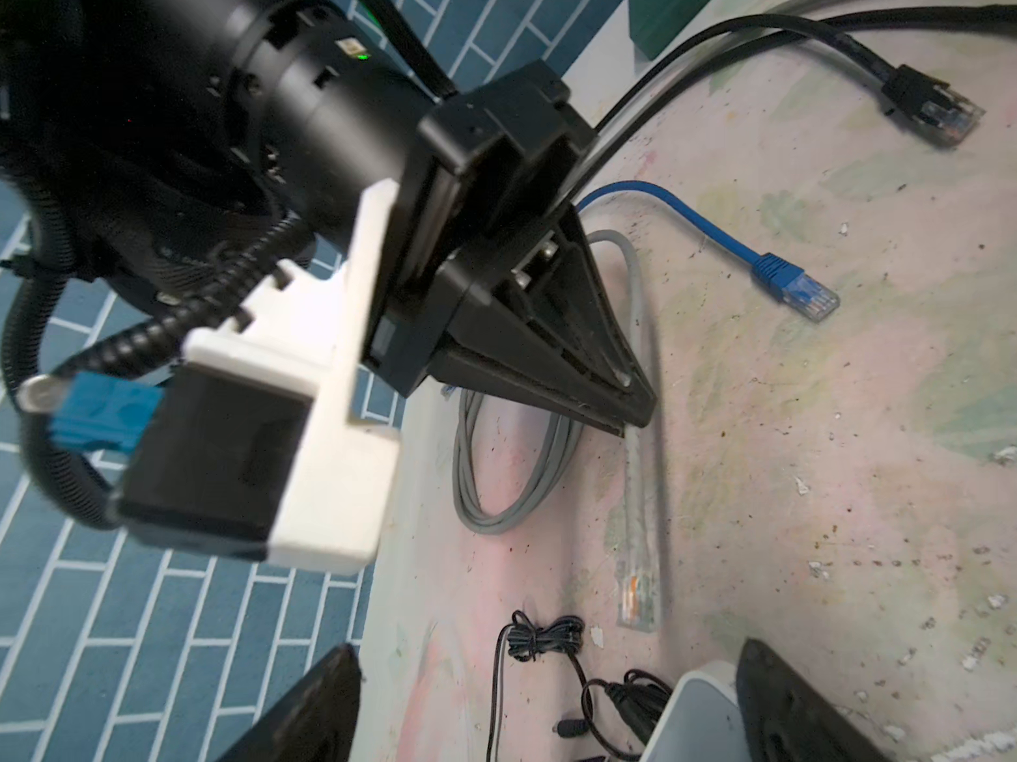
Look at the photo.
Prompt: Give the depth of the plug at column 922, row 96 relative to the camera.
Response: roughly 7.3 in

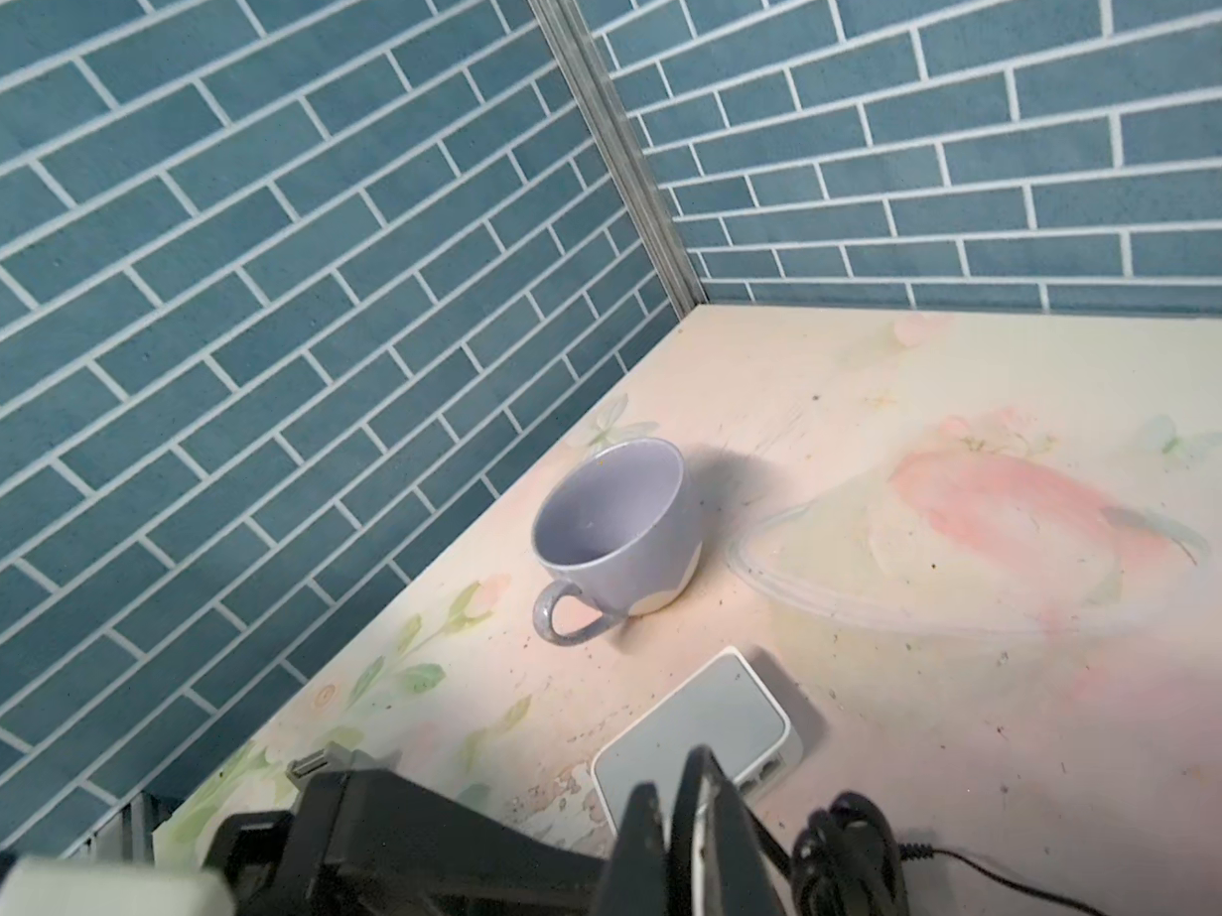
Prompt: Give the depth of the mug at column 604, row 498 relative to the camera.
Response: roughly 20.3 in

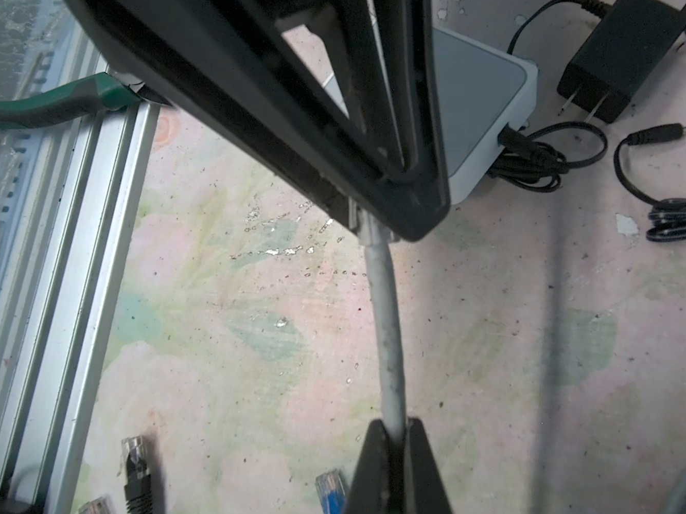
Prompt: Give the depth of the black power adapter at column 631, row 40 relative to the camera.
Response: roughly 6.8 in

